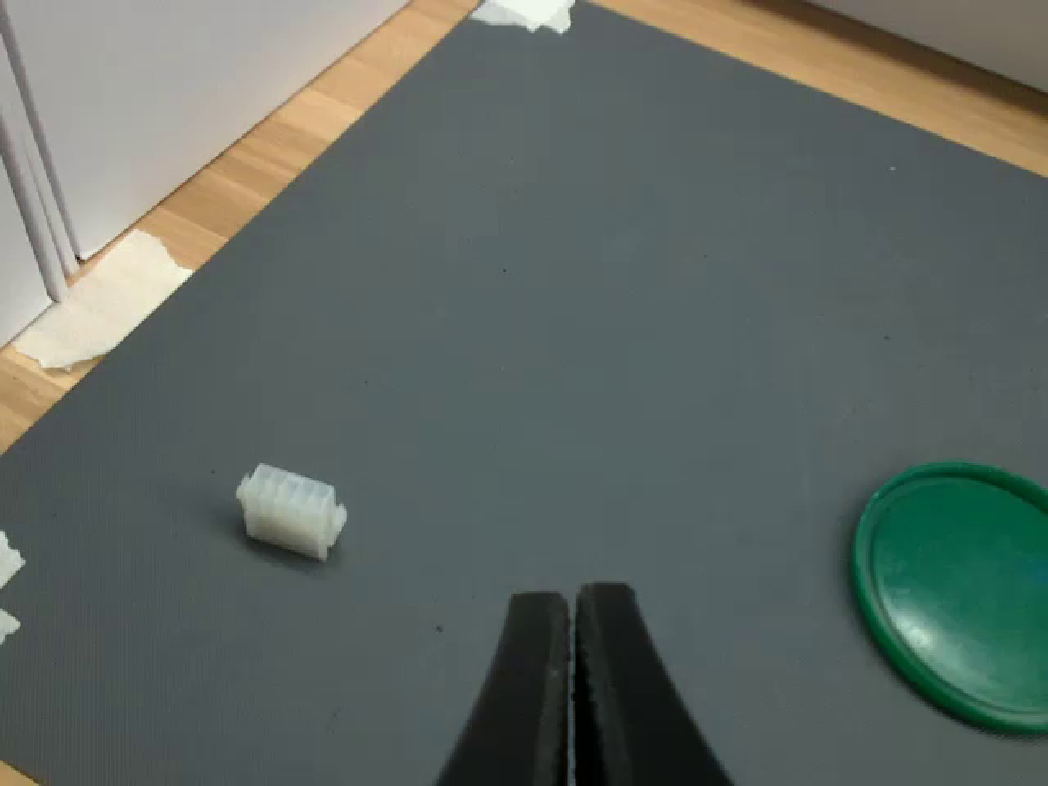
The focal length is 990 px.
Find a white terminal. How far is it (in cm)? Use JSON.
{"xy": [292, 513], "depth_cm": 27.5}
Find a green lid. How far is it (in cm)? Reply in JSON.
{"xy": [958, 595], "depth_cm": 30.3}
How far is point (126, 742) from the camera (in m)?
0.253
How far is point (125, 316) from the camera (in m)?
0.341
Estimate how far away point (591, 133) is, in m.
0.421
